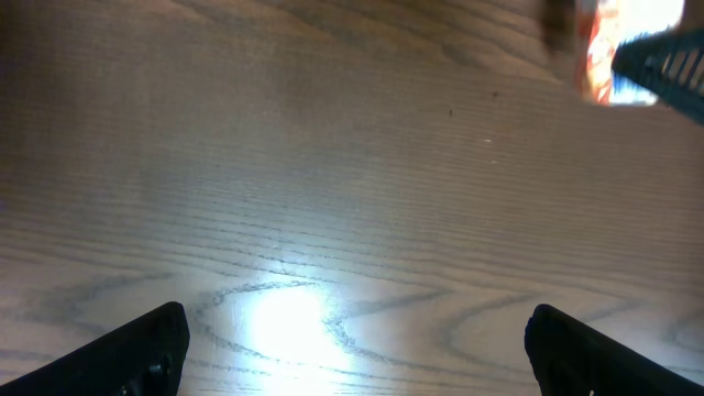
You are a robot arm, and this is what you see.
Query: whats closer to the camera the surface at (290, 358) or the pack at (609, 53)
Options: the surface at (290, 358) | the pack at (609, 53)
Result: the pack at (609, 53)
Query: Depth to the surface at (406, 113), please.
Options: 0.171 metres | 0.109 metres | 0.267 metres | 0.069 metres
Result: 0.267 metres
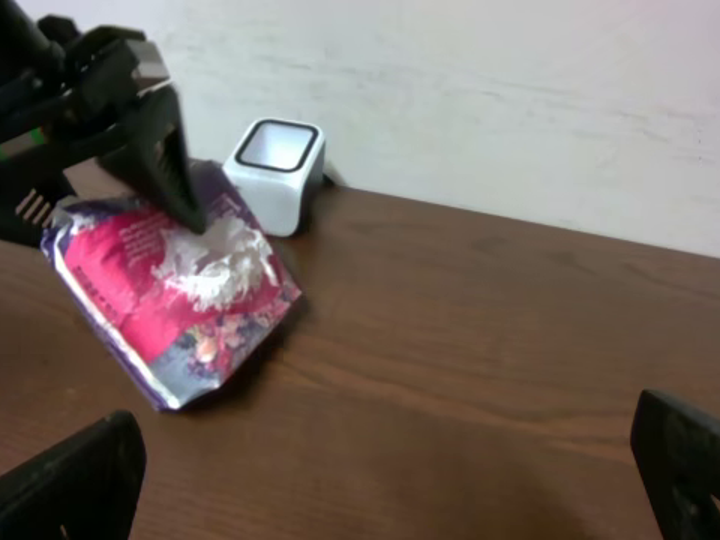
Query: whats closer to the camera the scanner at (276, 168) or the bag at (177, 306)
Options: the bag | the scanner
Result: the bag
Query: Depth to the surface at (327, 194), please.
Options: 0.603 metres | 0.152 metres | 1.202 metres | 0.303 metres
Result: 0.603 metres
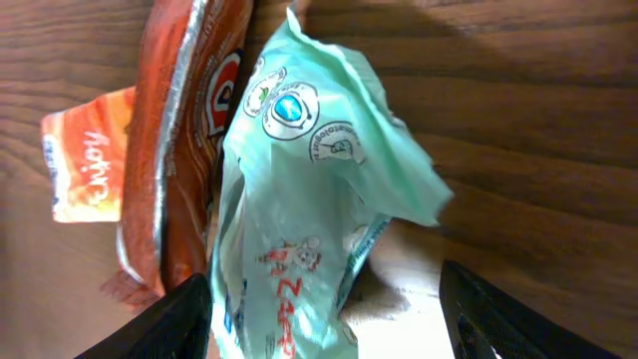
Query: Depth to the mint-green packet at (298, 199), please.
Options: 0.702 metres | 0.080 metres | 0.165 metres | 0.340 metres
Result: 0.080 metres
